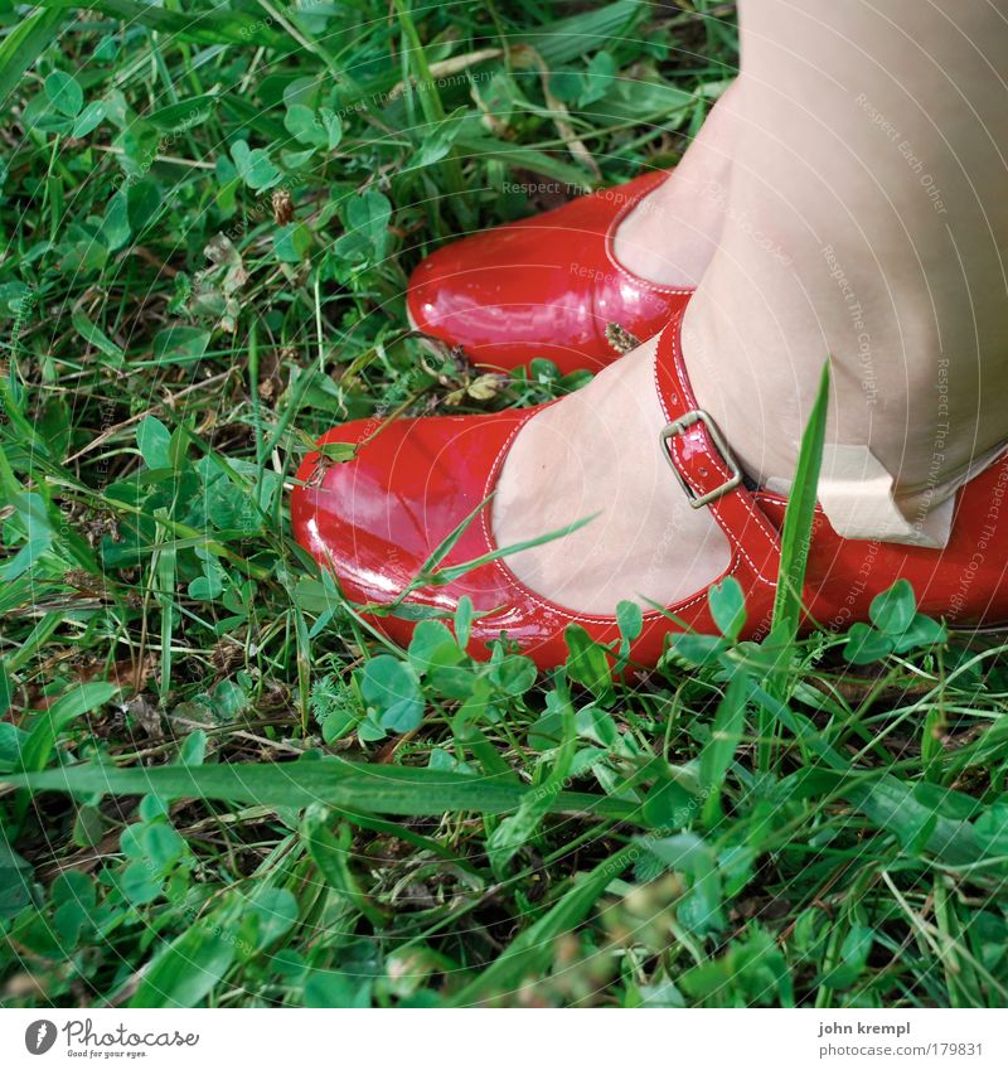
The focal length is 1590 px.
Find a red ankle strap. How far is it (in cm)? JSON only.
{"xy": [710, 461], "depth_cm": 46.0}
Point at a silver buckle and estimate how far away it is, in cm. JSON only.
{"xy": [721, 449], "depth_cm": 45.9}
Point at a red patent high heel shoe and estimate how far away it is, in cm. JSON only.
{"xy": [542, 287], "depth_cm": 56.8}
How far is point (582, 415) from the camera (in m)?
0.502
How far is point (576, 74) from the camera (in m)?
0.610
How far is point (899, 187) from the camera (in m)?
0.396
